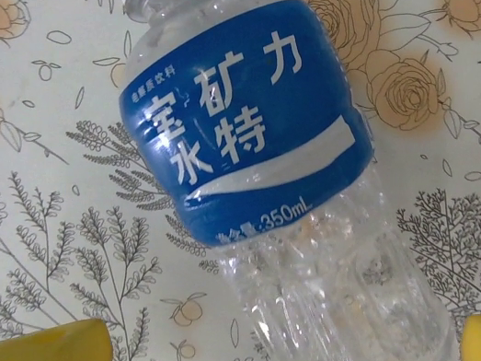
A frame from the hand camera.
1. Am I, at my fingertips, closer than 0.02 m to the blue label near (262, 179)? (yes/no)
no
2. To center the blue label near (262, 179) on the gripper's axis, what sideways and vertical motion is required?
left: 0.006 m, up: 0.041 m
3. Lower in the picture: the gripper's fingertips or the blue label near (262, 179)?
the gripper's fingertips
